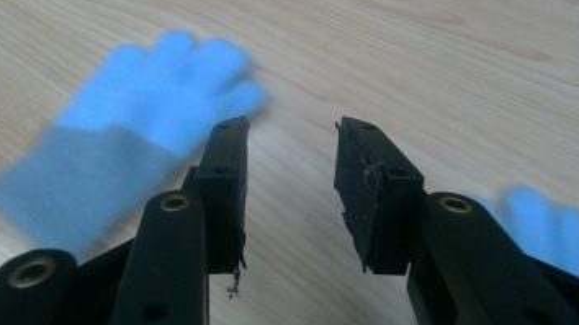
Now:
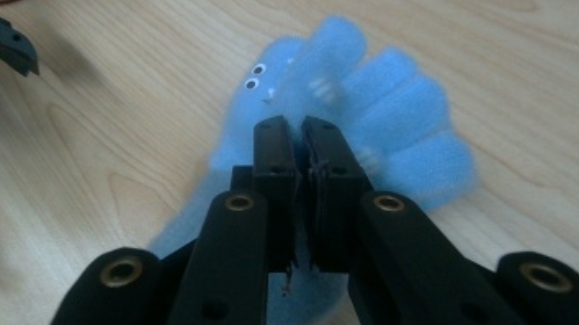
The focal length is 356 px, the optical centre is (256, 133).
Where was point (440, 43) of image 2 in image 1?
[255, 0]
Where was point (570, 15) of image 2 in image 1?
out of view
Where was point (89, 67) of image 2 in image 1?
out of view
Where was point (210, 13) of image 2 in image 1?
out of view
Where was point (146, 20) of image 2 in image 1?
out of view
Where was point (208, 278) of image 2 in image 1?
on the gripper
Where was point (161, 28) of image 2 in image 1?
[6, 7]
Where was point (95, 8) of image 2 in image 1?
out of view
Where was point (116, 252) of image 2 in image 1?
on the gripper
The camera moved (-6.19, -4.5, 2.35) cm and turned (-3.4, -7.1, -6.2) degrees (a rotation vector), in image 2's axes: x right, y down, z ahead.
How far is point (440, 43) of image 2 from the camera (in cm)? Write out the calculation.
In image 1: (255, 0)
Lens distortion: small
With the camera's turn undone = (255, 0) rotated by (3.4, 7.1, 6.2) degrees = (316, -23)
Parallax in x = 316 - 440 = -124 px
Pixels from centre = 316 - 256 = 60 px
Depth = (focal length * move right - pixels from centre * move ahead) / parallax = (356 * (-6.19) - 60 * 2.35) / (-124) = (-2203.64 - 141) / (-124) = -2344.64 / (-124) = 18.9 cm
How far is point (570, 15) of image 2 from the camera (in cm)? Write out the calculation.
In image 1: out of view, so can't triangulate
Estimated depth ≈ 18.9 cm
